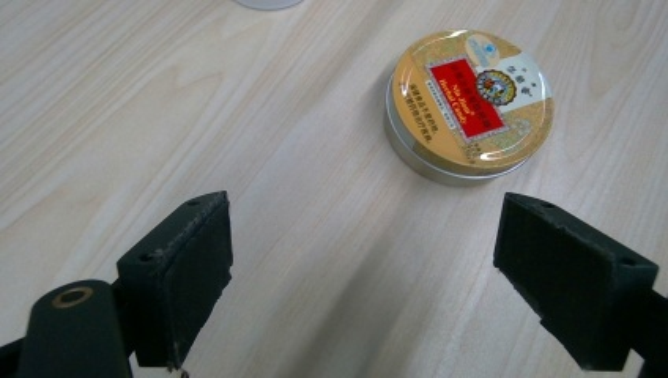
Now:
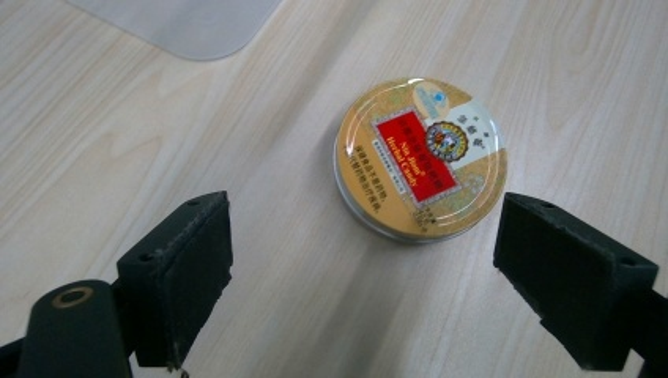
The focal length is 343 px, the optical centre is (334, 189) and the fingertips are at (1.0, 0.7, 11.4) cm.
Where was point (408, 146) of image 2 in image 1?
[459, 88]
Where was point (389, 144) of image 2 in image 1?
[442, 85]
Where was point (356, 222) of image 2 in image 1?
[402, 162]
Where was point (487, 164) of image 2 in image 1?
[534, 110]
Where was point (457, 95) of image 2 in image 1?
[507, 48]
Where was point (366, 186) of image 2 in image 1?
[419, 119]
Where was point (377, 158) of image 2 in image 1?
[429, 96]
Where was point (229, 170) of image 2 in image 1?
[284, 107]
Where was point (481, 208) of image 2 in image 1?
[526, 148]
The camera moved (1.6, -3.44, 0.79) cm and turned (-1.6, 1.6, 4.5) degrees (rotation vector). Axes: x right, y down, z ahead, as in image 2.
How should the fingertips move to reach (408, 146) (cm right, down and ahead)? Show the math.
Match in image 1: (459, 88)
Lens distortion: small
Without the rotation = (459, 88) rotated by (1.6, -1.6, -4.5) degrees = (441, 69)
Disparity in y = 69 - 146 = -77 px
Pixels from centre = 69 - 189 = -120 px
Depth = (focal length × move down - pixels from centre × move ahead) / disparity = (343 × (-3.44) - (-120) × 0.79) / (-77) = (-1179.92 - (-94.8)) / (-77) = -1085.12 / (-77) = 14.1 cm
Right of the camera = (x - centre x) × depth / focal length = (408 - 334) × 14.1 / 343 = 3.0 cm
Down from the camera = (y - centre y) × depth / focal length = (146 - 189) × 14.1 / 343 = -1.8 cm
Offset = (right, down, depth) - fingertips = (3.0, -1.8, 14.1) - (1.0, 0.7, 11.4) = (2.0, -2.5, 2.7) cm
Between the fingers? no
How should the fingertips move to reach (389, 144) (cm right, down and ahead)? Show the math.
Match in image 1: (442, 85)
Lens distortion: small
Without the rotation = (442, 85) rotated by (1.6, -1.6, -4.5) degrees = (424, 68)
Disparity in y = 68 - 144 = -76 px
Pixels from centre = 68 - 189 = -121 px
Depth = (focal length × move down - pixels from centre × move ahead) / disparity = (343 × (-3.44) - (-121) × 0.79) / (-76) = (-1179.92 - (-95.59)) / (-76) = -1084.33 / (-76) = 14.3 cm
Right of the camera = (x - centre x) × depth / focal length = (389 - 334) × 14.3 / 343 = 2.3 cm
Down from the camera = (y - centre y) × depth / focal length = (144 - 189) × 14.3 / 343 = -1.9 cm
Offset = (right, down, depth) - fingertips = (2.3, -1.9, 14.3) - (1.0, 0.7, 11.4) = (1.3, -2.6, 2.9) cm
Between the fingers? no
